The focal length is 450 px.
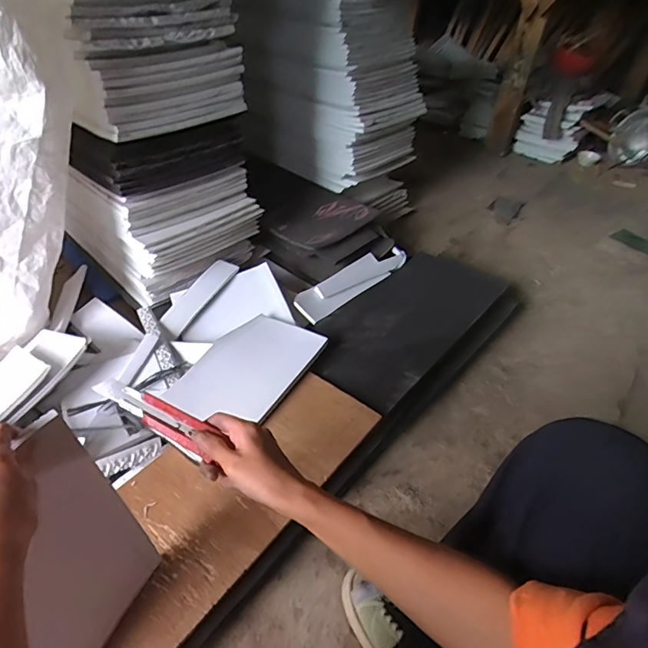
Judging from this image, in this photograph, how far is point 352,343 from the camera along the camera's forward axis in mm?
904

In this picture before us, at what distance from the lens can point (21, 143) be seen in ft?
2.222

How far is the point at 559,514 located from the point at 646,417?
81.2cm

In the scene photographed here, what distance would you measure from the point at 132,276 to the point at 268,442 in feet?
2.382

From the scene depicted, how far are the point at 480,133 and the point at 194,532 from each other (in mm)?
2013

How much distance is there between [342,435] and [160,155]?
0.619m

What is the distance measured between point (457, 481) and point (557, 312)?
1.968 ft

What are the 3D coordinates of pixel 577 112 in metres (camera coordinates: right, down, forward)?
(1.067, -0.889, 1.883)

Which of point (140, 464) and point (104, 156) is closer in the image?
point (140, 464)

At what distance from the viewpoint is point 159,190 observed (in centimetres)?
87.7

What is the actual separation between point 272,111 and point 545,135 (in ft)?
4.016

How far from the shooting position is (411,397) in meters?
0.890

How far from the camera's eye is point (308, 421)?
29.65 inches

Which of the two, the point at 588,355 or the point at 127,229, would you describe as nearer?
the point at 127,229

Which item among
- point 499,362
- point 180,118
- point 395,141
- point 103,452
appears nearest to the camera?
point 103,452

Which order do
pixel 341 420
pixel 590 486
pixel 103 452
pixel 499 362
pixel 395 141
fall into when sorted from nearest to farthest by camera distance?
1. pixel 590 486
2. pixel 103 452
3. pixel 341 420
4. pixel 499 362
5. pixel 395 141

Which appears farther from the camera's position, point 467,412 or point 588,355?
point 588,355

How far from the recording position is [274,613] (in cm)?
62.2

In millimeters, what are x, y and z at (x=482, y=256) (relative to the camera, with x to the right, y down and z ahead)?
(486, -208, 1374)

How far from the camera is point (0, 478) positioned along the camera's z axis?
0.326 m

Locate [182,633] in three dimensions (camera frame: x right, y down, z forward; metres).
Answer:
(-0.167, 0.365, 0.528)

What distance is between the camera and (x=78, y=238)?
113.2 cm

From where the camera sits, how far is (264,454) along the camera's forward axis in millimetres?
396
